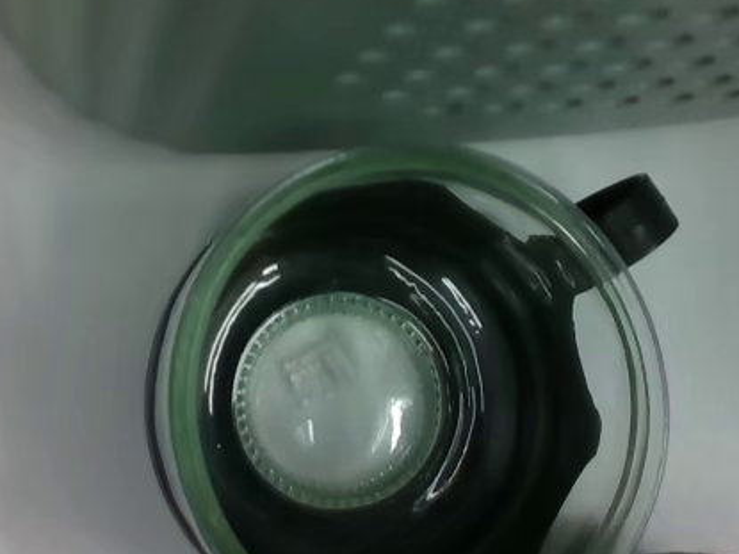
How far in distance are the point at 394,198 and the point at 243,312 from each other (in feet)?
0.11

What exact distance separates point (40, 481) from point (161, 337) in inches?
1.25

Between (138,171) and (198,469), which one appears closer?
(198,469)

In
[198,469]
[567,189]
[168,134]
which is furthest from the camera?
[567,189]

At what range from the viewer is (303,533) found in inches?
7.46

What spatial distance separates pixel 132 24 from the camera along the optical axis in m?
0.12

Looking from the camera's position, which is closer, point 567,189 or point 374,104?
point 374,104

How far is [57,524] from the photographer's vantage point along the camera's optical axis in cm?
18.3

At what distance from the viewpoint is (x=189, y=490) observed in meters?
0.15

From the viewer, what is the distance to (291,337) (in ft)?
0.64

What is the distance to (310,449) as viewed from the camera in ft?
0.64

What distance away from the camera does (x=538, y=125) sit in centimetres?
20.6

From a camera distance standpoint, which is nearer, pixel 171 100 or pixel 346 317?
pixel 171 100

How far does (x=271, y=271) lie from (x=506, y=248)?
0.04m

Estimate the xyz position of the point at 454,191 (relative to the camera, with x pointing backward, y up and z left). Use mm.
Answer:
(-178, 14, -14)

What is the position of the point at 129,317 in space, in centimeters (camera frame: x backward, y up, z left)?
(-19.1, -0.7, 4.3)

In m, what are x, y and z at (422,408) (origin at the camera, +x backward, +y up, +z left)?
(-0.201, -0.024, -0.010)

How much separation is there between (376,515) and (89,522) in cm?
5.0

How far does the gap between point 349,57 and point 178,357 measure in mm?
48

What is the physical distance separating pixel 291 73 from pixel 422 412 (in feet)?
0.26

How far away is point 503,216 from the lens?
18.3 centimetres

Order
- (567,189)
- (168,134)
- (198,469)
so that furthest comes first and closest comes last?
(567,189) → (168,134) → (198,469)

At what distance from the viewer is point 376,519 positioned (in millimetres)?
195
